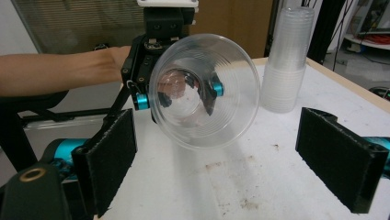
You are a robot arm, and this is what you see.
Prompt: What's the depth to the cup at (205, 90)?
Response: ~20.8 cm

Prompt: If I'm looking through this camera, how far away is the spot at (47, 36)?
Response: ~216.5 cm

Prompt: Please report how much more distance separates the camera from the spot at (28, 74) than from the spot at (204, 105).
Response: ~12.4 cm

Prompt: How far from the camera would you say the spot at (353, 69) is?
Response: ~198.8 cm

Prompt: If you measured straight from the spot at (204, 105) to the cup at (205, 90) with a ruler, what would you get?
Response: ~1.5 cm

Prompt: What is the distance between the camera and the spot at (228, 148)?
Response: ~32.0 cm

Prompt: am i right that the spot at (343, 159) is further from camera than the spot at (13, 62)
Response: no

